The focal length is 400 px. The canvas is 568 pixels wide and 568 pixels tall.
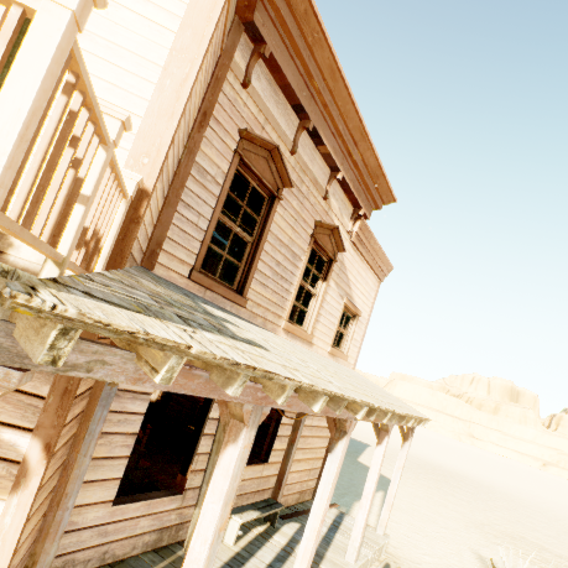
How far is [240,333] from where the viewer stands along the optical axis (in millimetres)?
3859

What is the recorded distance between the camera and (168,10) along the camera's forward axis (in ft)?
12.0

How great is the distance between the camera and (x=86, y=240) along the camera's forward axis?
2606 millimetres

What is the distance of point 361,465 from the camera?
760 inches

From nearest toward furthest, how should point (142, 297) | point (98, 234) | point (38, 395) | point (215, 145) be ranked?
point (142, 297)
point (98, 234)
point (38, 395)
point (215, 145)

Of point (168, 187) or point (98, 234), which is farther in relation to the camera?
point (168, 187)

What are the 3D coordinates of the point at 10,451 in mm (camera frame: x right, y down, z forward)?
(-2080, 1279, 2895)

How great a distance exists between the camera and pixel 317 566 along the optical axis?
6298mm

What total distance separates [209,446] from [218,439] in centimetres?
17

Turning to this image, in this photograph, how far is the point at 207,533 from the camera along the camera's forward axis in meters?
2.97

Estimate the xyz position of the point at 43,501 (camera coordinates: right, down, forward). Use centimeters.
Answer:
(-227, 207, 356)

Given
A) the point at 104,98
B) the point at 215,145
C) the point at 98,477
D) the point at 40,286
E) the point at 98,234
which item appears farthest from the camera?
the point at 215,145

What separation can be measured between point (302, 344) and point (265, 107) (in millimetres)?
4336

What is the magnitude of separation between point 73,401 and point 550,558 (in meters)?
17.3

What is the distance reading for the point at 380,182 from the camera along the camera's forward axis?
28.4 feet

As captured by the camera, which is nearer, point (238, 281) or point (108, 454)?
point (108, 454)

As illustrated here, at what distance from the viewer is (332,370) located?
6.45 meters

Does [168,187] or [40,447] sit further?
[168,187]

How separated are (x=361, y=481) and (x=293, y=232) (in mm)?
12960

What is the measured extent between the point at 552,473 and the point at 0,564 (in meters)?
97.2

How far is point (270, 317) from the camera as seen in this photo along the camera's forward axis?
22.3ft

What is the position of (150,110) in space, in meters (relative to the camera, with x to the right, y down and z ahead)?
(-1.12, -1.43, 3.48)

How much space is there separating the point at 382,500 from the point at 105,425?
41.7ft
